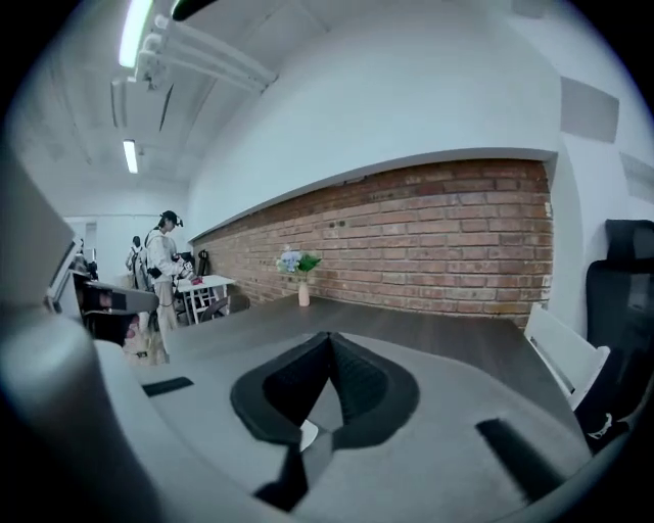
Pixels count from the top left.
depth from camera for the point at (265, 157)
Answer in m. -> The point at (265, 157) sits about 1.015 metres away.
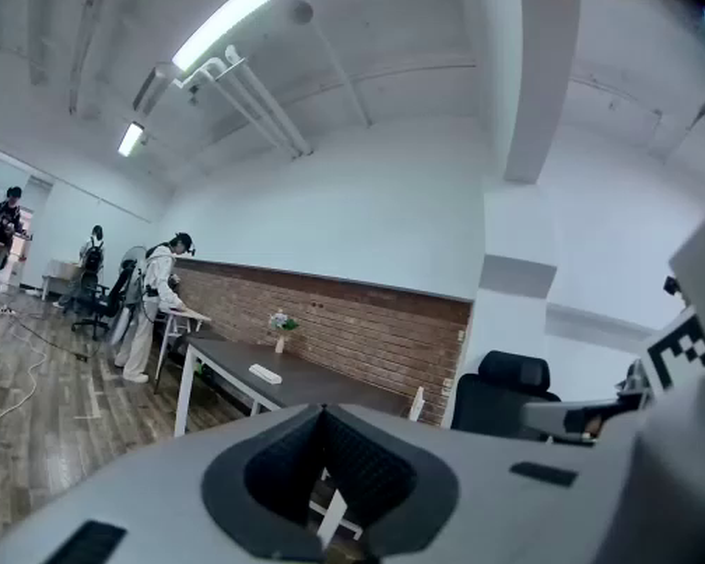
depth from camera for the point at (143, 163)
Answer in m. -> The point at (143, 163) sits about 2.771 metres away.
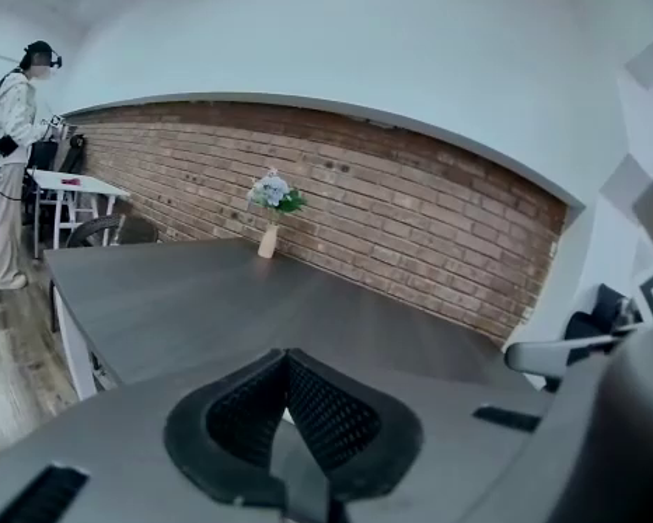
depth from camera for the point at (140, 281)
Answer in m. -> The point at (140, 281) sits about 0.315 metres away.
